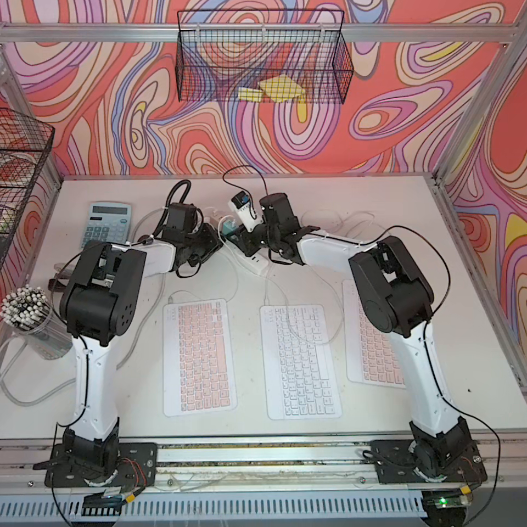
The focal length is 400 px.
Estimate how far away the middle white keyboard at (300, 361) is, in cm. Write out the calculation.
Actual span ≈ 24.3 cm
Edge pixels: (296, 303), (304, 419)
Apparent span = √((304 − 296)² + (419 − 303)²) = 116 px
Depth = focal length × actual span / apparent span = 400 × 24.3 / 116 = 83.8 cm
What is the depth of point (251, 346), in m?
0.899
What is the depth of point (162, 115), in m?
1.108
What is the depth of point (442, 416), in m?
0.643
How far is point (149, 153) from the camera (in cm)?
120.5
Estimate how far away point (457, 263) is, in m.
1.048
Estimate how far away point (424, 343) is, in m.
0.621
